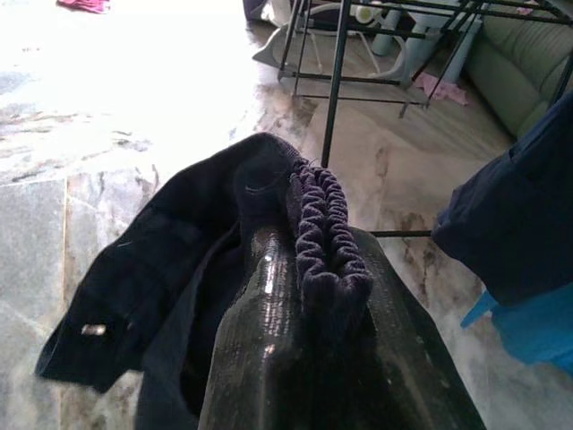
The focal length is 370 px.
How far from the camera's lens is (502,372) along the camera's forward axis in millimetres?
793

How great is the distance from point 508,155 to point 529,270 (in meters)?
0.174

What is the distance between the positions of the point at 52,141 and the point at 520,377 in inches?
51.37

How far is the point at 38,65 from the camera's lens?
1.198 metres

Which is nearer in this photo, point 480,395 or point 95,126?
point 480,395

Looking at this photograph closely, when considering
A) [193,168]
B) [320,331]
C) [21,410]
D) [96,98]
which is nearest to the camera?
[320,331]

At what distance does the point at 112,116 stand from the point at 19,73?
364 millimetres

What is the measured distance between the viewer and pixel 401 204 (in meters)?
1.052

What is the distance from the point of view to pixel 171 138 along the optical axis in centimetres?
107.8

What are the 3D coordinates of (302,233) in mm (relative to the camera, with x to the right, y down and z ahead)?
(2, 3, 65)

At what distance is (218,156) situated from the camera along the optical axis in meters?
0.129

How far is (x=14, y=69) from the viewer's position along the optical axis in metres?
1.168

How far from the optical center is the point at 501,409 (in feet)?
2.446

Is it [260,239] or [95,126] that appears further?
[95,126]

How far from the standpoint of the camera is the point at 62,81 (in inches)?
45.90

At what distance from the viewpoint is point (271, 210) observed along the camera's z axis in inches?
3.34

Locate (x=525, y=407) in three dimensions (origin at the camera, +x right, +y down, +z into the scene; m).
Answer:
(0.495, 0.402, 0.757)

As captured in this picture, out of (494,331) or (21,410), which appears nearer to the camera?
(21,410)

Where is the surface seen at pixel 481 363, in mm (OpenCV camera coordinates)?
(423, 327, 797)

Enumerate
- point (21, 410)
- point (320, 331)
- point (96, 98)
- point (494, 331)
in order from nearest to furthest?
point (320, 331) → point (21, 410) → point (494, 331) → point (96, 98)

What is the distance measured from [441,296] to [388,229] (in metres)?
0.216

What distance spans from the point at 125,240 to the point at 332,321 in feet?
0.436

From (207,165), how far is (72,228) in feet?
2.797
